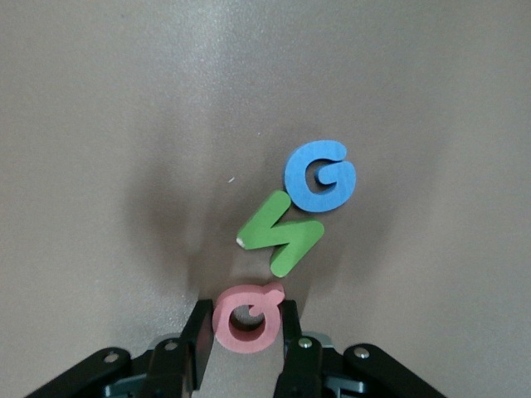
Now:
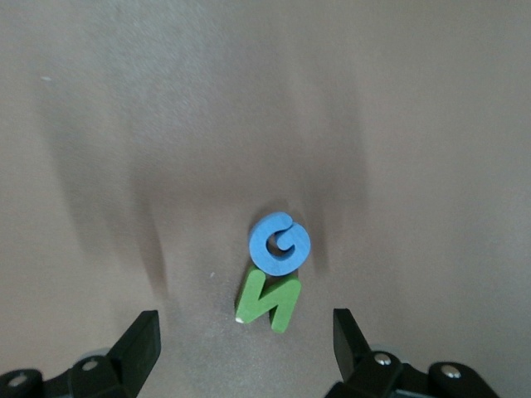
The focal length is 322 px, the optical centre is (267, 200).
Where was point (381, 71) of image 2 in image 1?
[512, 35]
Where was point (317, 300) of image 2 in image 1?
[329, 260]
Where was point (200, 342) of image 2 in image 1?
[186, 248]
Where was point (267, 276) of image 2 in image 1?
[292, 205]
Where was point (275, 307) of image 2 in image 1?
[285, 244]
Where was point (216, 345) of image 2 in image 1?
[202, 260]
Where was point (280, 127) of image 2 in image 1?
[376, 48]
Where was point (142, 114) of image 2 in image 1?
out of view
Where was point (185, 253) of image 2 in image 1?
[214, 141]
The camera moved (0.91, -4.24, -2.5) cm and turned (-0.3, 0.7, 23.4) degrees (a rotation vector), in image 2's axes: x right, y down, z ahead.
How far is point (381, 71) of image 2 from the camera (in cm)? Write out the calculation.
Same point in image 1: (512, 35)
Lens distortion: small
With the camera's turn undone = (512, 35) rotated by (0.3, -0.7, -23.4) degrees = (421, -49)
Parallax in y = -49 - 71 = -120 px
Pixels from centre = -49 - 200 = -249 px
Depth = (focal length * move down - pixels from centre * move ahead) / parallax = (322 * (-4.24) - (-249) * (-2.5)) / (-120) = (-1365.28 - 622.5) / (-120) = -1987.78 / (-120) = 16.6 cm
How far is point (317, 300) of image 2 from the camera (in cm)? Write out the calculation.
Same point in image 1: (329, 260)
Lens distortion: small
With the camera's turn undone = (329, 260) rotated by (0.3, -0.7, -23.4) degrees = (343, 229)
Parallax in y = 229 - 300 = -71 px
Pixels from centre = 229 - 200 = 29 px
Depth = (focal length * move down - pixels from centre * move ahead) / parallax = (322 * (-4.24) - 29 * (-2.5)) / (-71) = (-1365.28 - (-72.5)) / (-71) = -1292.78 / (-71) = 18.2 cm
